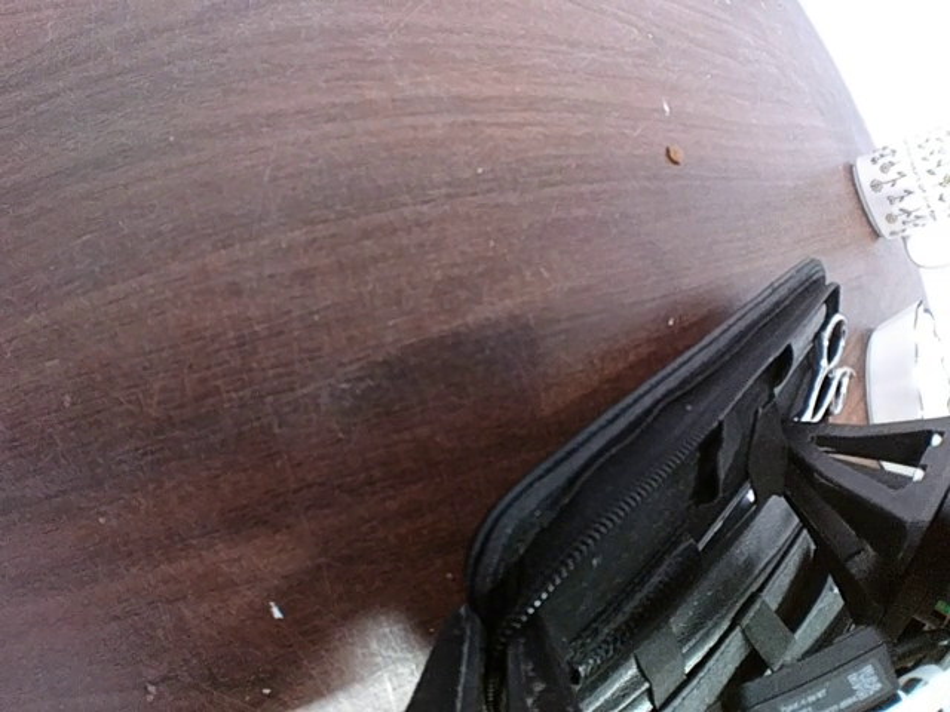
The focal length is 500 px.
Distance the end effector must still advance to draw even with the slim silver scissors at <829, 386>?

11.6 centimetres

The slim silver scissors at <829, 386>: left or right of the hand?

right

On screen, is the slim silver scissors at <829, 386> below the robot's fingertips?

no

